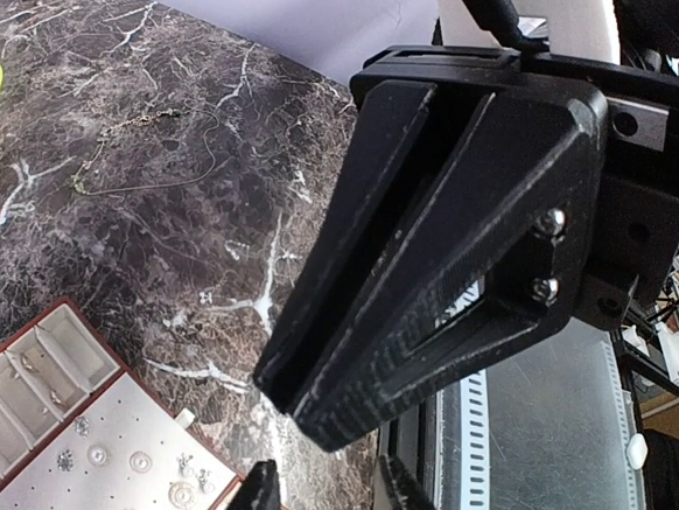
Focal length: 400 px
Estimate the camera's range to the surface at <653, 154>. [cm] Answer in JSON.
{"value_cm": 6.9}
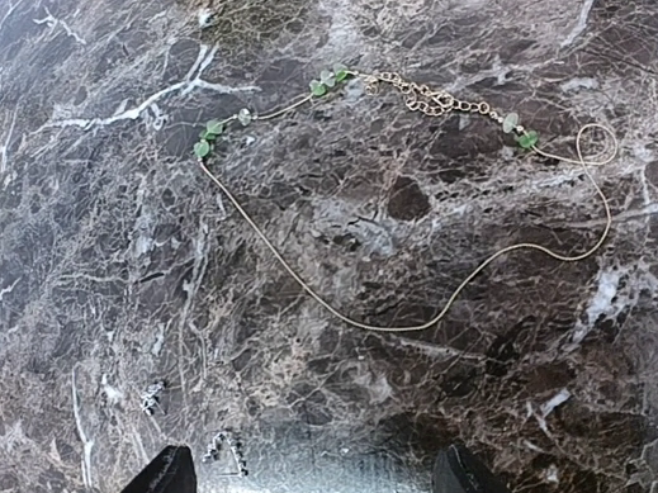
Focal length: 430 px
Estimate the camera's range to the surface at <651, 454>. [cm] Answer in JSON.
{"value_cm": 10.6}
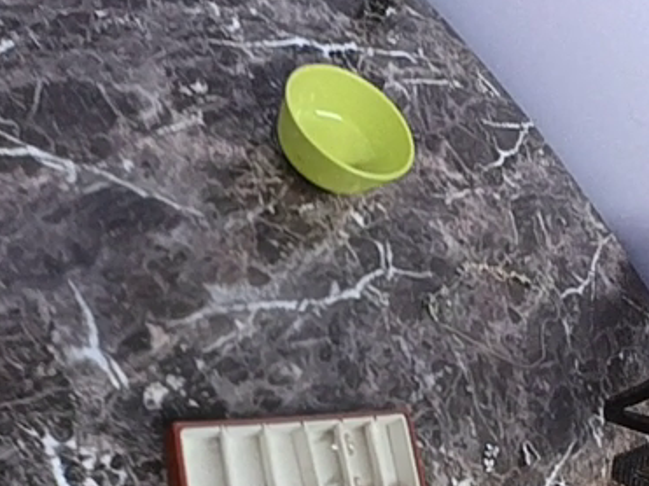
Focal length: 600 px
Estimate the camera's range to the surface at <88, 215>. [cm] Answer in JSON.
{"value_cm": 35.4}
